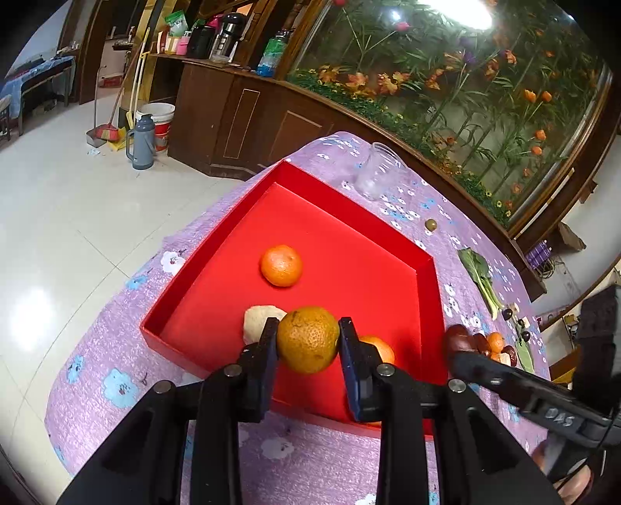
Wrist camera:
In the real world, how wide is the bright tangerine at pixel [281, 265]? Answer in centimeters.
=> 3.5 centimeters
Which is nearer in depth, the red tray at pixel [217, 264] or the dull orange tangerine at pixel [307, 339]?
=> The dull orange tangerine
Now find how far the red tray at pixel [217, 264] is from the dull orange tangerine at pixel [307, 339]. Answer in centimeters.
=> 11.0 centimeters
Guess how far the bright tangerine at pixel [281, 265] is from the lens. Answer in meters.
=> 0.180 meters
